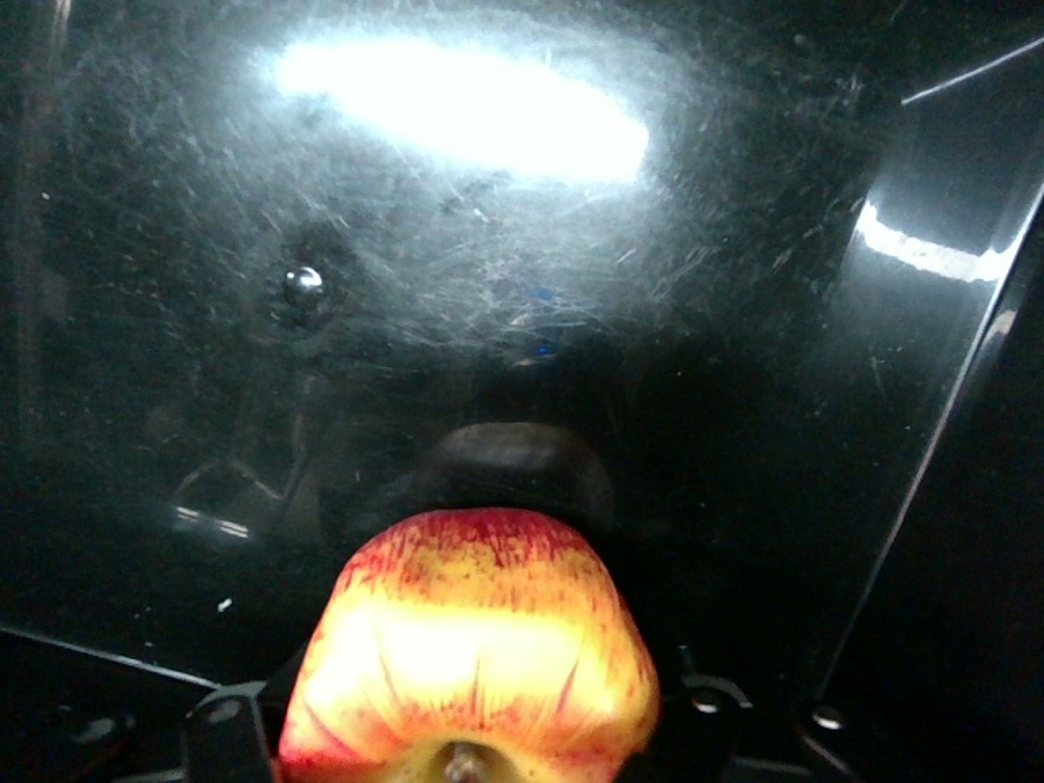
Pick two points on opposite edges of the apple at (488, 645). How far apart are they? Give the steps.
Physical size ≈ 5.6 cm
Opposite edges: (310, 645), (643, 645)
Size in pixels = 643 - 310 = 333 px
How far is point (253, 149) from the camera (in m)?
0.138
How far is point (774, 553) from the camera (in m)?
0.152
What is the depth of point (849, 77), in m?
0.130
